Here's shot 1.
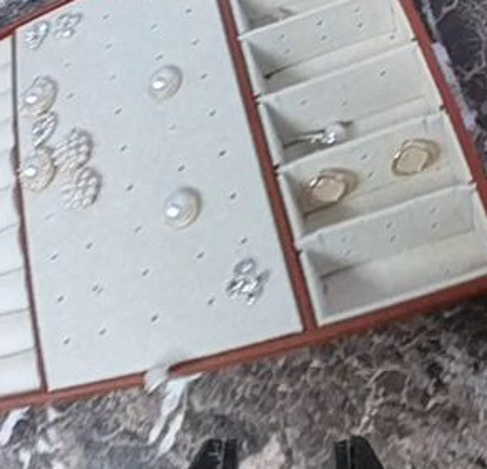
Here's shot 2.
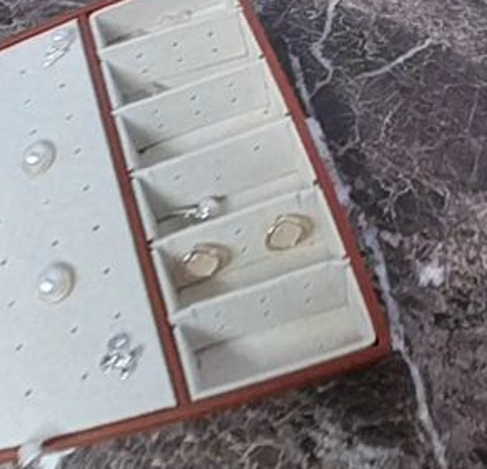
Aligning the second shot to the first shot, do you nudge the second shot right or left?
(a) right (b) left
(a) right
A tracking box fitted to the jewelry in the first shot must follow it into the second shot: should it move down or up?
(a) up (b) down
(b) down
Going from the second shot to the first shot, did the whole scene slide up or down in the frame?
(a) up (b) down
(a) up
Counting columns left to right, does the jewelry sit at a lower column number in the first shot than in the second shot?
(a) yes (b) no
(b) no
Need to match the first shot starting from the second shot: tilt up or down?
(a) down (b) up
(a) down
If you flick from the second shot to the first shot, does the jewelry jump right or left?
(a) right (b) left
(a) right
